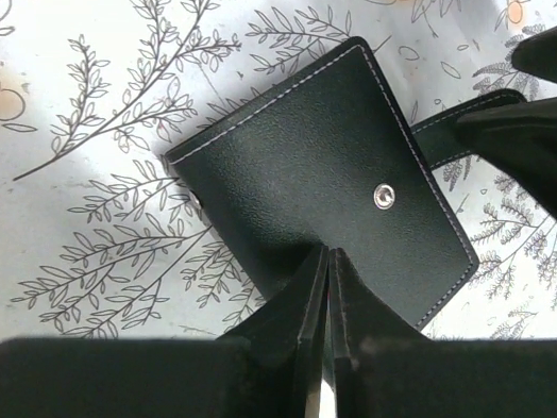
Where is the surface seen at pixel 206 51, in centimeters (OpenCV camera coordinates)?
(-2.3, -5.1, 15.0)

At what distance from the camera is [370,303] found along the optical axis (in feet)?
0.307

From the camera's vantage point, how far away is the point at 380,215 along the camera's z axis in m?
0.162

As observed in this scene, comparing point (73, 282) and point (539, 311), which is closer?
point (73, 282)

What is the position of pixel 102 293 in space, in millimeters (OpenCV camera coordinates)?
(-51, 25, 142)

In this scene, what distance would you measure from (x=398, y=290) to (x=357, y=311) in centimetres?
8.5

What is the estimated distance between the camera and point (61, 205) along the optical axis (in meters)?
0.136

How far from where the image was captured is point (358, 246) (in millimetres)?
161

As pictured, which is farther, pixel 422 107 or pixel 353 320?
pixel 422 107

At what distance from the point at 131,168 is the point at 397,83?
0.353 ft

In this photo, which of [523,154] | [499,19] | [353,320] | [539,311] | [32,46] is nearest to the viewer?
[353,320]

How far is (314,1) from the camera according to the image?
0.164 meters

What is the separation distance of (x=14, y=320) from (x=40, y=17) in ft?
0.271

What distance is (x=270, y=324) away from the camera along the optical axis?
3.32 inches

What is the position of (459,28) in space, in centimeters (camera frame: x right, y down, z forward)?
(8.1, -8.1, 19.4)

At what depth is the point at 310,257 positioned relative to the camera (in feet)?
0.432

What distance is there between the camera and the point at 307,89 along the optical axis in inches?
5.79

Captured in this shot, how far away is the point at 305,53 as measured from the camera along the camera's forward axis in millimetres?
164

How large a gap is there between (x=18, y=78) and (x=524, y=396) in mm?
141

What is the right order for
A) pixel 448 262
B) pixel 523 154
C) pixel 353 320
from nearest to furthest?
pixel 353 320, pixel 523 154, pixel 448 262

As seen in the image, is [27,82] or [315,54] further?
[315,54]

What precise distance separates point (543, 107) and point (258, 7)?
0.100m
